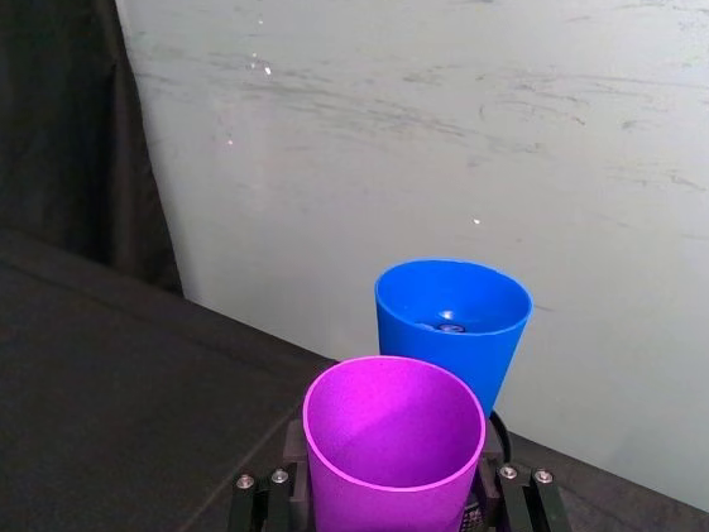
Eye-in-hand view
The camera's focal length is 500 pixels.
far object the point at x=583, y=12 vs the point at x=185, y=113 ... point at x=185, y=113
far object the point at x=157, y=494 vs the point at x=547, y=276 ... point at x=547, y=276
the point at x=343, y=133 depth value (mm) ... 650
